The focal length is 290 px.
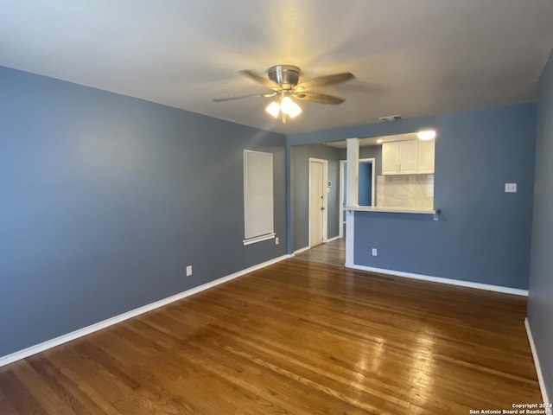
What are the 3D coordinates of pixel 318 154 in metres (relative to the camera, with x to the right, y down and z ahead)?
(0.95, -1.21, 6.61)

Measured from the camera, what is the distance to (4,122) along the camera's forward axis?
2.32 meters

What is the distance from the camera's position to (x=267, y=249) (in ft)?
17.1

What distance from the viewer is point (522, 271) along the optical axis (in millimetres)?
3643

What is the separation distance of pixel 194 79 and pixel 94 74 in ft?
2.75

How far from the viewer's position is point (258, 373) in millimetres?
2217

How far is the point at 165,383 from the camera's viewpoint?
83.9 inches

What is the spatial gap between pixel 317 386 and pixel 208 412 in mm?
755

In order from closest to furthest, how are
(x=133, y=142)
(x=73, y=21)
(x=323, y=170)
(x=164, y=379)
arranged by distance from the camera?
(x=73, y=21)
(x=164, y=379)
(x=133, y=142)
(x=323, y=170)

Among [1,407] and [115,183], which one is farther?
[115,183]

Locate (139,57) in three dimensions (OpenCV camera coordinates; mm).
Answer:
(-1025, -1122, 2180)

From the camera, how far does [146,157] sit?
10.8ft

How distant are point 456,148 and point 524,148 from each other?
0.71 metres

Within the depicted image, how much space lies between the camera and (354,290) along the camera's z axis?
12.9 feet

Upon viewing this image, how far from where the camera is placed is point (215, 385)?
2107mm

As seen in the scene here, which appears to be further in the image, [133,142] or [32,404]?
[133,142]

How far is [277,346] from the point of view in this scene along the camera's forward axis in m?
2.58

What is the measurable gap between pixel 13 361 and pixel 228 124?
136 inches

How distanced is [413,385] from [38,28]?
3.40 metres

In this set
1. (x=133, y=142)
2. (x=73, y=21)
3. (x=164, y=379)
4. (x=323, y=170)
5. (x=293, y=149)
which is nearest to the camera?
(x=73, y=21)

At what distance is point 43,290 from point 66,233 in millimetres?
519

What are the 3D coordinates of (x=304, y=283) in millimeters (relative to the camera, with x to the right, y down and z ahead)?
(408, 1099, 4234)

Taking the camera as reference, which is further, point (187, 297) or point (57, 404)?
point (187, 297)
